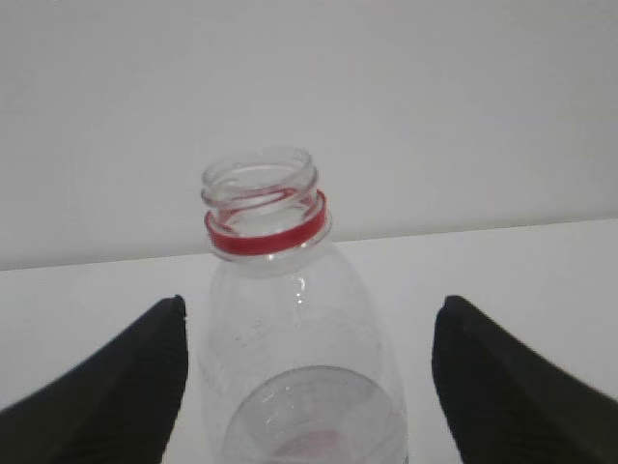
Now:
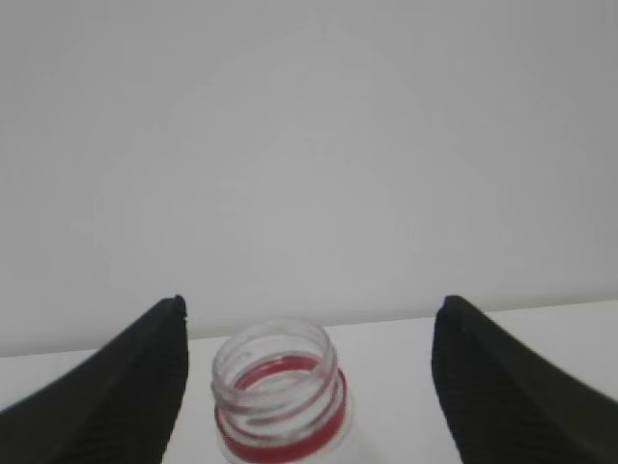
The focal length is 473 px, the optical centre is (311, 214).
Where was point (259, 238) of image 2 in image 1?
[248, 154]
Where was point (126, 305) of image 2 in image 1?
[117, 219]
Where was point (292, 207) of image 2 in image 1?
[281, 122]
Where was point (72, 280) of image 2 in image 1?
[62, 193]
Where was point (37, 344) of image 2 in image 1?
[29, 256]
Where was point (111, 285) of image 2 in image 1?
[101, 199]
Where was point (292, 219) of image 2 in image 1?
[281, 135]
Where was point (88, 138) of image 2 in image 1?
[73, 44]
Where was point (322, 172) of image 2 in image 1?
[312, 86]
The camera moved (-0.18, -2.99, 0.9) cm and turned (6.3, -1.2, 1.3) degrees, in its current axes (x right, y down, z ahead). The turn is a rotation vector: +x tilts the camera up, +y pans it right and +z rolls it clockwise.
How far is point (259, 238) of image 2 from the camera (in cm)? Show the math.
Match in image 1: (248, 154)
Lens distortion: small
Without the rotation = (248, 154) rotated by (-6.3, 1.2, -1.3) degrees = (258, 208)
Shift in y = 208 − 238 = -30 px
Pixels from centre = 208 − 214 = -6 px
Depth = (focal length × move down − pixels from centre × move ahead) ÷ shift = (473 × (-2.99) − (-6) × 0.9) ÷ (-30) = (-1414.27 − (-5.4)) ÷ (-30) = -1408.87 ÷ (-30) = 47.0 cm
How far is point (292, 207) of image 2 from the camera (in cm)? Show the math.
Match in image 1: (281, 122)
Lens distortion: small
Without the rotation = (281, 122) rotated by (-6.3, 1.2, -1.3) degrees = (290, 176)
Shift in y = 176 − 207 = -31 px
Pixels from centre = 176 − 214 = -38 px
Depth = (focal length × move down − pixels from centre × move ahead) ÷ shift = (473 × (-2.99) − (-38) × 0.9) ÷ (-31) = (-1414.27 − (-34.2)) ÷ (-31) = -1380.07 ÷ (-31) = 44.5 cm
